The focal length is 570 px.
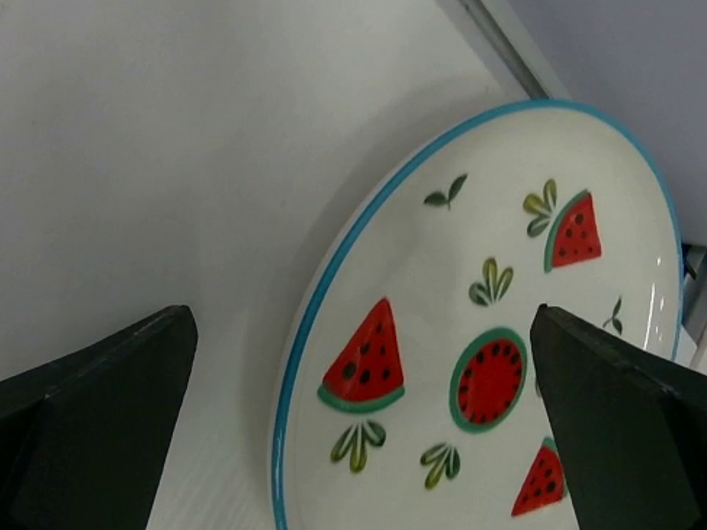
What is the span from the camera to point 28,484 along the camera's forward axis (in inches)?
3.19

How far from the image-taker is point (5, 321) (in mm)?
128

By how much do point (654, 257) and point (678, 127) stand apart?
62 mm

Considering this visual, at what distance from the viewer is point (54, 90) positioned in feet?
0.41

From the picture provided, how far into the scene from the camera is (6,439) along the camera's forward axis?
2.99 inches

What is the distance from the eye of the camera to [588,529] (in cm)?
11.4

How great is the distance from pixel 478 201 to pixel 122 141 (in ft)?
0.38

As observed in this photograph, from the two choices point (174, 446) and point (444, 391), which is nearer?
point (174, 446)

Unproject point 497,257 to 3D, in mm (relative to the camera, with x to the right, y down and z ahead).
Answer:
(53, -3, 209)

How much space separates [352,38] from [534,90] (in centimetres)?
8.5

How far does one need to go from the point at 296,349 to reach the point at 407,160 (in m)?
0.07

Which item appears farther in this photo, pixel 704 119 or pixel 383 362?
pixel 704 119

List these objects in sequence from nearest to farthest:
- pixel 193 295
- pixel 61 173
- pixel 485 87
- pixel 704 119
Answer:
1. pixel 61 173
2. pixel 193 295
3. pixel 485 87
4. pixel 704 119

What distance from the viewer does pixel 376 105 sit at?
0.559 feet

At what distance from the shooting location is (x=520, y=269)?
0.22m

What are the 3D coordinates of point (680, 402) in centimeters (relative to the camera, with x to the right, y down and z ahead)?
(4.7, 2.0, 8.2)

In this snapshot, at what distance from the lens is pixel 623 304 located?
0.857 feet
